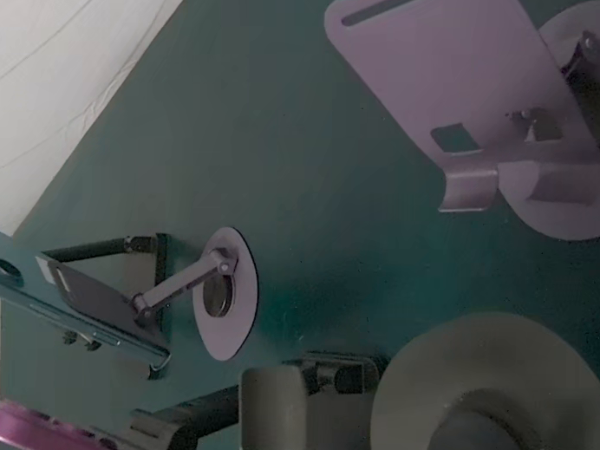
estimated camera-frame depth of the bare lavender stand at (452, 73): 6.7 inches.
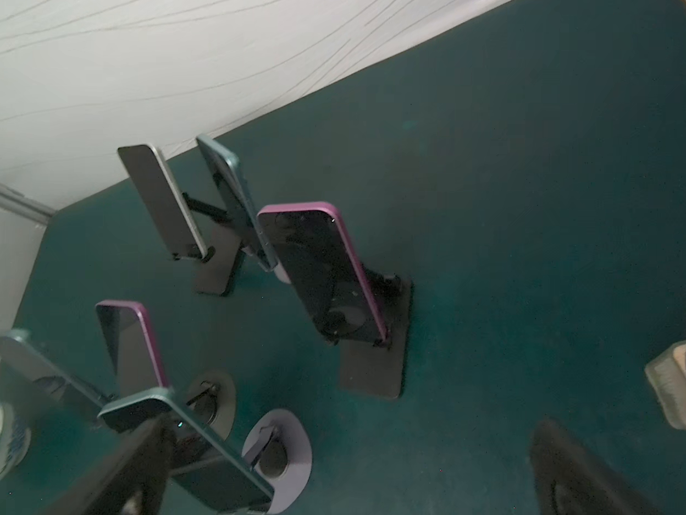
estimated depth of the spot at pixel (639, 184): 12.9 inches.
